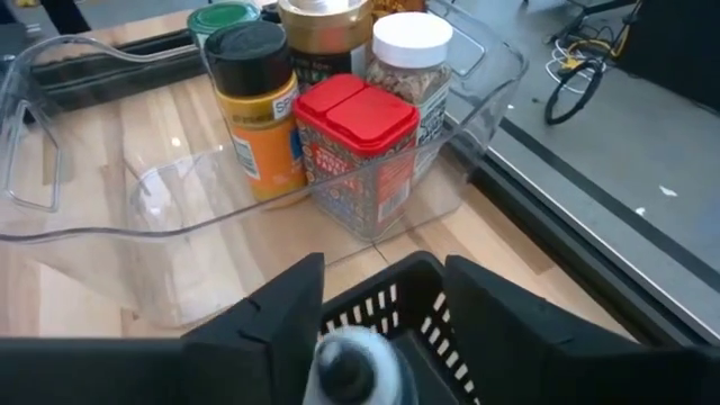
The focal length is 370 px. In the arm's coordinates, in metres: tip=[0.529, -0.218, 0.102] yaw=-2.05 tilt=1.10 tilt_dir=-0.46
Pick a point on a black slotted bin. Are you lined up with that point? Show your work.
Black slotted bin: pixel (388, 305)
Spot straight below the gripper: (385, 379)
Gap right in the image ≈ 0.002 m
Gap up in the image ≈ 0.026 m
Image right, in the arm's axes = (cos(yaw), sin(yaw)) = (cos(-2.05), sin(-2.05)) = (-0.461, -0.887)
Image up, in the arm's axes = (-sin(yaw), cos(yaw)) = (0.887, -0.461)
Move = gap right × image right + gap up × image up = 0.002 × (-0.461, -0.887) + 0.026 × (0.887, -0.461) = (0.022, -0.014) m
Target = tip + move = (0.529, -0.218) + (0.022, -0.014) = (0.551, -0.232) m
Distance to move = √(0.022² + (-0.014)²) = 0.026 m
Lined up (within 0.02 m)? 0.026 ≥ 0.02, so no
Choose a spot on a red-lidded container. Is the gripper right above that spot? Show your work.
Red-lidded container: pixel (360, 146)
Spot straight below the gripper: (385, 379)
Gap right in the image ≈ -0.010 m
Gap up in the image ≈ 0.087 m
Image right, in the arm's axes = (cos(yaw), sin(yaw)) = (cos(-2.05), sin(-2.05)) = (-0.461, -0.887)
Image up, in the arm's axes = (-sin(yaw), cos(yaw)) = (0.887, -0.461)
Move = gap right × image right + gap up × image up = -0.010 × (-0.461, -0.887) + 0.087 × (0.887, -0.461) = (0.082, -0.031) m
Target = tip + move = (0.529, -0.218) + (0.082, -0.031) = (0.611, -0.249) m
Distance to move = √(0.082² + (-0.031)²) = 0.088 m
Lined up (within 0.02 m)? 0.088 ≥ 0.02, so no
